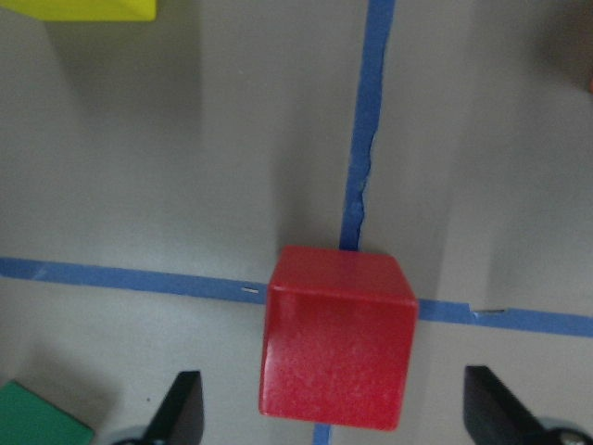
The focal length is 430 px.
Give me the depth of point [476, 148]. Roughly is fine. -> 17 cm
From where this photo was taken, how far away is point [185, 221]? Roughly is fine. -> 19 cm
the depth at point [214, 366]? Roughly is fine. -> 20 cm
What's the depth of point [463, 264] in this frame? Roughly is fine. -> 18 cm
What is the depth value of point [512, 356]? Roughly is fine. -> 19 cm
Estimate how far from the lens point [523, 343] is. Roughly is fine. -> 19 cm
